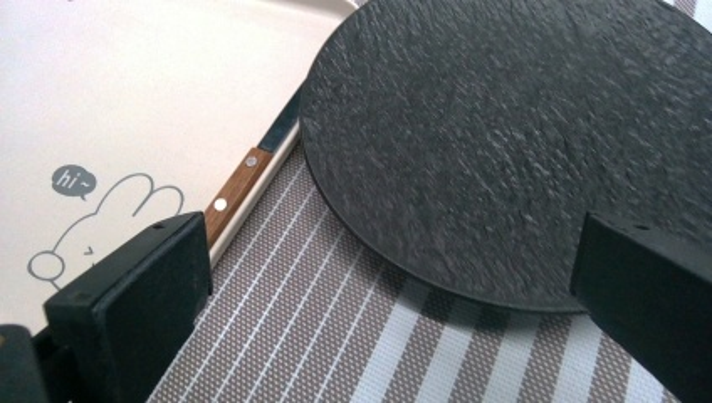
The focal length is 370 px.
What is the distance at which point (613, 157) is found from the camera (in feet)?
0.56

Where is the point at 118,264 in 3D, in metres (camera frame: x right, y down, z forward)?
(-0.042, 0.011, 0.064)

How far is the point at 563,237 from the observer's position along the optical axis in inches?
6.07

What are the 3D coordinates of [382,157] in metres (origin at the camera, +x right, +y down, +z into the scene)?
(0.013, -0.021, 0.179)

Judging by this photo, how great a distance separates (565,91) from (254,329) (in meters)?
0.20

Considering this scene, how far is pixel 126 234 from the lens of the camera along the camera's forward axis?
0.629ft

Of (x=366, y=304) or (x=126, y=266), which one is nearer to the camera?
(x=126, y=266)

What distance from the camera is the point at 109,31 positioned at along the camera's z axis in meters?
0.27

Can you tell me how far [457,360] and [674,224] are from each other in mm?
107

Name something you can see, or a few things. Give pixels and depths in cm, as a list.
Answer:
- wooden handle [239, 187]: 18.2 cm
- striped mat [336, 336]: 15.8 cm

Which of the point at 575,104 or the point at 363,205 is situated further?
the point at 575,104

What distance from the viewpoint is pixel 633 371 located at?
14.1 cm

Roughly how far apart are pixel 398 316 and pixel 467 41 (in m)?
0.16

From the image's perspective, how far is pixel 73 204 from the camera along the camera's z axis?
8.03 inches

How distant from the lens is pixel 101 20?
0.28m

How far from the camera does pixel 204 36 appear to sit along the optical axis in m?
0.26

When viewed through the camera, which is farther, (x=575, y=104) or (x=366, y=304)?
(x=575, y=104)

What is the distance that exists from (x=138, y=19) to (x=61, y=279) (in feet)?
0.66
